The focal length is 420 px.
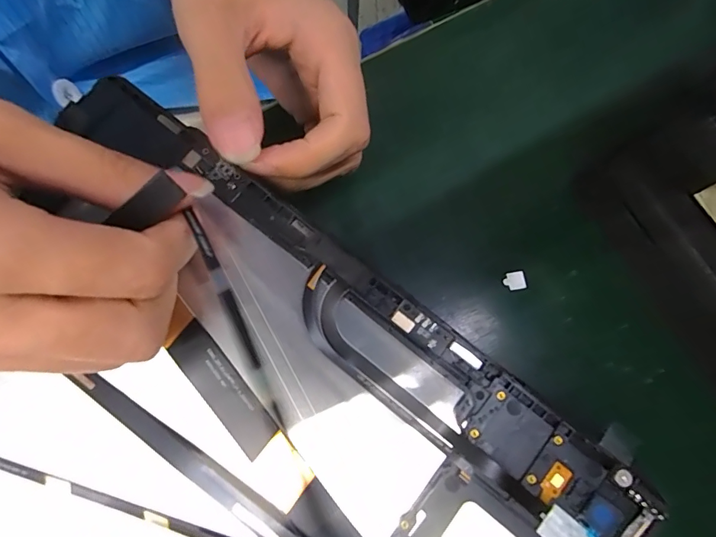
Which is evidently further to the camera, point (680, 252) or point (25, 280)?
point (680, 252)

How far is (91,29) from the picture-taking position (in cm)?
24.8

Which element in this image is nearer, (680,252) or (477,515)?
(477,515)

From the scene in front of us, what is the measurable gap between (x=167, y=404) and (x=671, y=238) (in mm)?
199

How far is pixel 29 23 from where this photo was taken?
218mm

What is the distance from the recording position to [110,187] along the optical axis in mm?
118

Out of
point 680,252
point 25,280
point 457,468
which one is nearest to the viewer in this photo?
point 25,280

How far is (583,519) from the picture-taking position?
0.125 meters

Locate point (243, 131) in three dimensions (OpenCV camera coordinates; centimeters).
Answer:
(-3.8, -4.6, 13.9)

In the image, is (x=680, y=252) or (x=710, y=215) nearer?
(x=710, y=215)

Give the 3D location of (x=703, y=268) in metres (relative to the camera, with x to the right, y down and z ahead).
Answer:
(0.134, 0.000, 0.162)

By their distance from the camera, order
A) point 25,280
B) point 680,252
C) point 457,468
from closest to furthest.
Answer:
1. point 25,280
2. point 457,468
3. point 680,252

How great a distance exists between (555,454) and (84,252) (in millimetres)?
144

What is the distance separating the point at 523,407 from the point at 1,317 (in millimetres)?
144

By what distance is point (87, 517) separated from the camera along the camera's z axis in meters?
0.148

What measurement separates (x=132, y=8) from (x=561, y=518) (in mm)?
327

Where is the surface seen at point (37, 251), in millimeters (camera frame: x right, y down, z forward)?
(-71, -4, 93)

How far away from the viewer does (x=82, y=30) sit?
0.811 ft

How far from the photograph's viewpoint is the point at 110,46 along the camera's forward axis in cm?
25.9

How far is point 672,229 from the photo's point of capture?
0.543 ft

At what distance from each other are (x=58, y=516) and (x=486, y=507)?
0.145 meters

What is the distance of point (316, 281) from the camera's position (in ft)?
0.464
